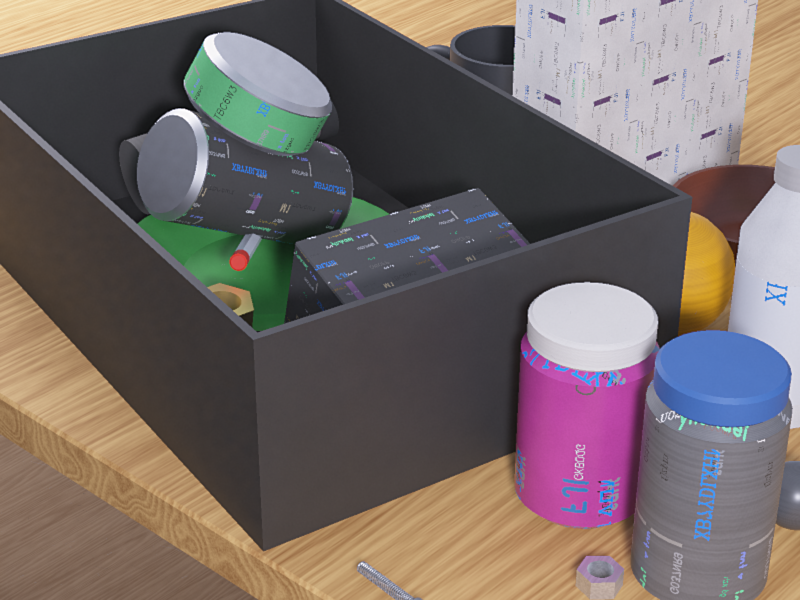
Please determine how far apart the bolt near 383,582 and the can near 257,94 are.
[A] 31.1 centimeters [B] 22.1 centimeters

A

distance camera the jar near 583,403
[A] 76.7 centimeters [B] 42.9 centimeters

A

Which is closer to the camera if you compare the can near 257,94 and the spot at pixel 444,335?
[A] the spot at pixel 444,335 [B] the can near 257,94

A

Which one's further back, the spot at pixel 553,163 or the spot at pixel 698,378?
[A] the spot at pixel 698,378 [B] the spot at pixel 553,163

B

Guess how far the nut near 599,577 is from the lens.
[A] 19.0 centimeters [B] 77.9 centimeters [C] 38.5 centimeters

B

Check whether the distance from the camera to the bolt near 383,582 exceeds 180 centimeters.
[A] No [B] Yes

A

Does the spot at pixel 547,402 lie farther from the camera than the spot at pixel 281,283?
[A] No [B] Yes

A

